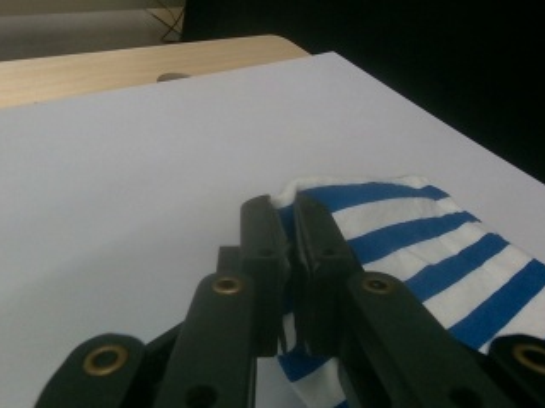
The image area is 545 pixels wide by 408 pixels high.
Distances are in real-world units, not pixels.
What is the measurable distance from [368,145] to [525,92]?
0.545 meters

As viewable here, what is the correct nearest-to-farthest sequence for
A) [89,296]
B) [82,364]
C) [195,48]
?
[82,364]
[89,296]
[195,48]

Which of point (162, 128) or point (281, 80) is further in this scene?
point (281, 80)

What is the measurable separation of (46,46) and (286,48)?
1.324 meters

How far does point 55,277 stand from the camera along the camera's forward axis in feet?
0.588

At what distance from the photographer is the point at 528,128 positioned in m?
0.734

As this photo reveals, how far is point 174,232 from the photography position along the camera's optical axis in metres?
0.222

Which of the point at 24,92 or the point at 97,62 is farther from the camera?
the point at 97,62

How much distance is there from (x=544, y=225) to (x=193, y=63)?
0.399 m

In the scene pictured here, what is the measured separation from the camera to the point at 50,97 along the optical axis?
308 mm

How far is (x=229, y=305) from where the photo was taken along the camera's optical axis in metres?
0.065

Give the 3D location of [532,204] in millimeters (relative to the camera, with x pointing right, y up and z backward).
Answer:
(259, -1, -388)

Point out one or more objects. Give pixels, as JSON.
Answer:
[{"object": "striped cloth", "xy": [428, 247]}]

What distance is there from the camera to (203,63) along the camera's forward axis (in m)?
0.432

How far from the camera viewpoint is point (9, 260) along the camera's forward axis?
0.177 metres

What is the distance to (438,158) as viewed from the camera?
39.2cm

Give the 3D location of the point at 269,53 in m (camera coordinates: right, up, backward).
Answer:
(-0.004, 0.205, -0.502)

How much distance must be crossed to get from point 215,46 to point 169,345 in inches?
18.58
